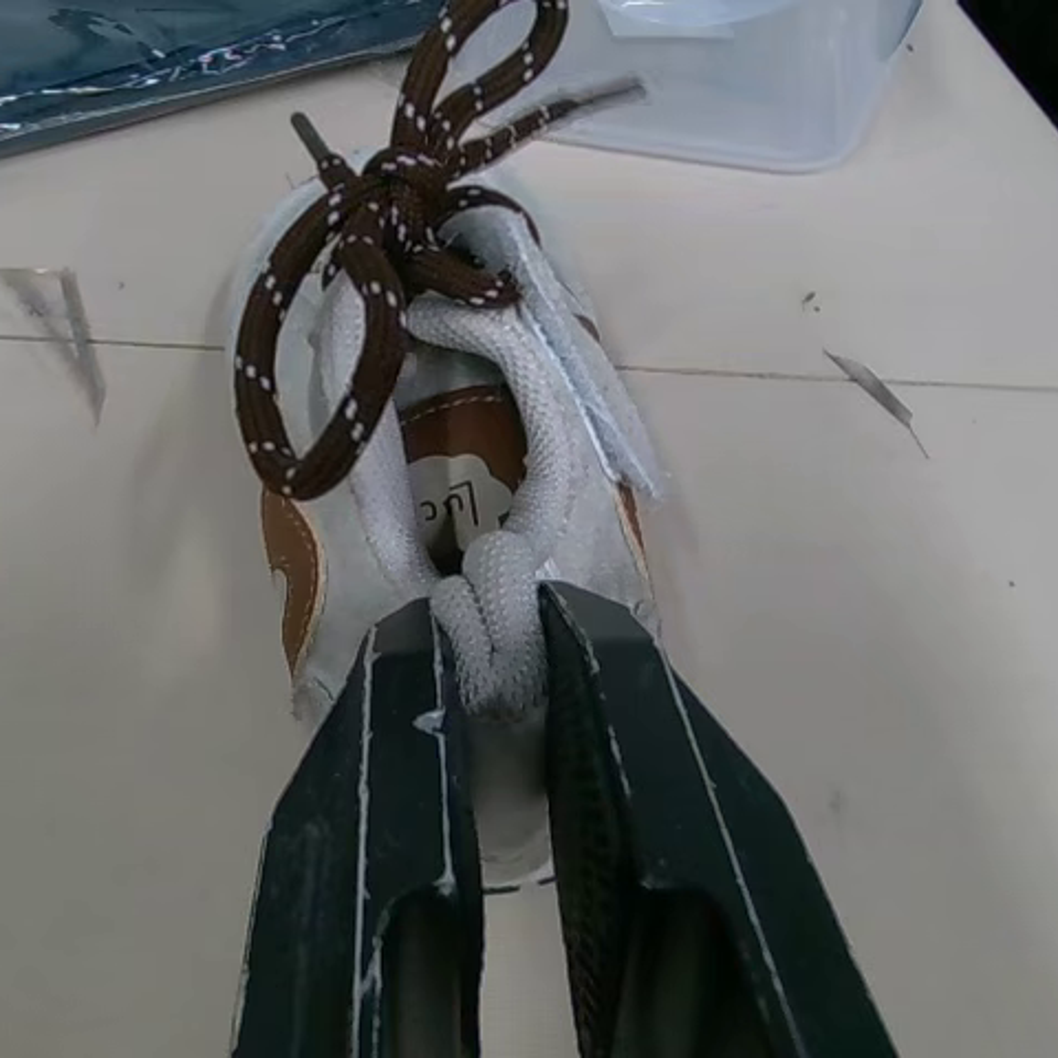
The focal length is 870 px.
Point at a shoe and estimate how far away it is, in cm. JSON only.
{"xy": [477, 468], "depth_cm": 11.5}
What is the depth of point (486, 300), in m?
0.11
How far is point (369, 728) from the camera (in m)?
0.07
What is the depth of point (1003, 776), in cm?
13.9
